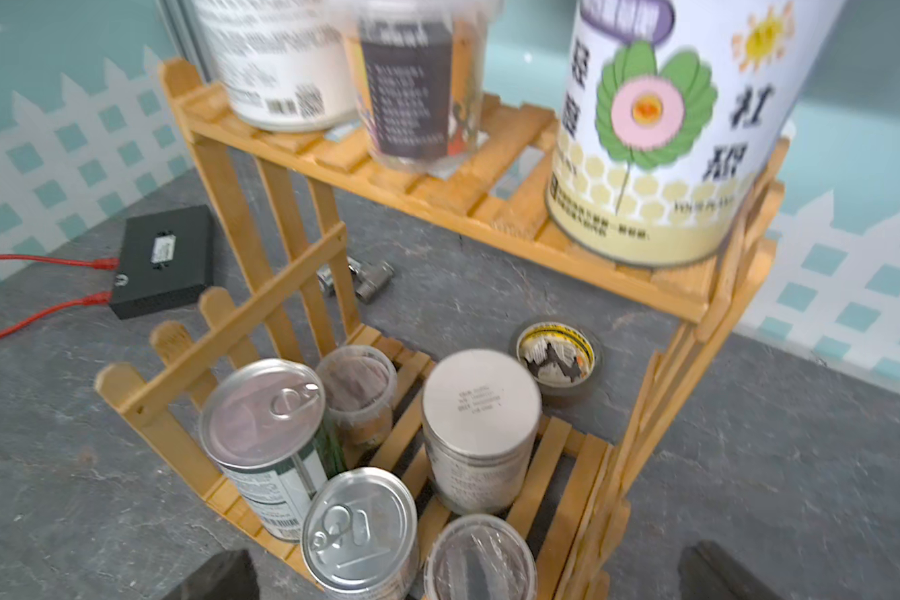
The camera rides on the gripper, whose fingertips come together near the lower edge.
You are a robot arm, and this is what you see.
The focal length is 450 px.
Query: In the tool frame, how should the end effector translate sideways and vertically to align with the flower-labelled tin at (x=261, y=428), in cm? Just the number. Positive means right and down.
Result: (-12.9, 9.0)
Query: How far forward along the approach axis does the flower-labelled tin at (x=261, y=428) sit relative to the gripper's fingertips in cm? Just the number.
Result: 16.2
